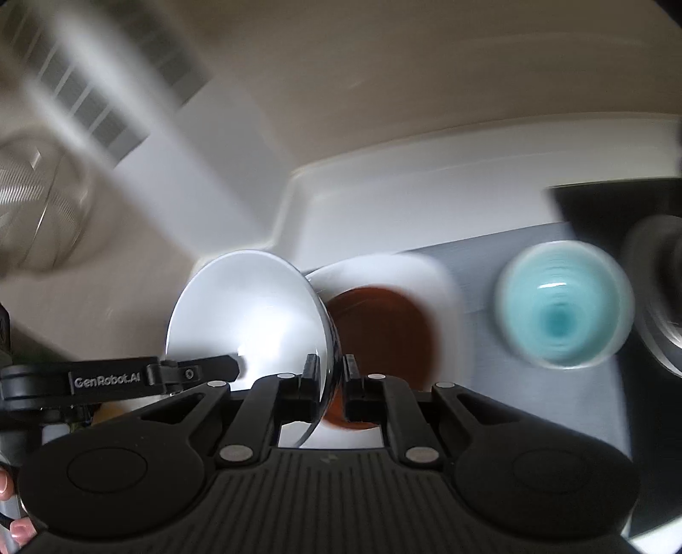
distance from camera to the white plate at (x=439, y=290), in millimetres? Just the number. 296
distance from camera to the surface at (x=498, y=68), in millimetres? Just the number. 283
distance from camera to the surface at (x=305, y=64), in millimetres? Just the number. 326
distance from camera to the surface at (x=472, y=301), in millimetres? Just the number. 303
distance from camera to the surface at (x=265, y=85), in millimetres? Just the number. 354
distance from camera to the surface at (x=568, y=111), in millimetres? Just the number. 297
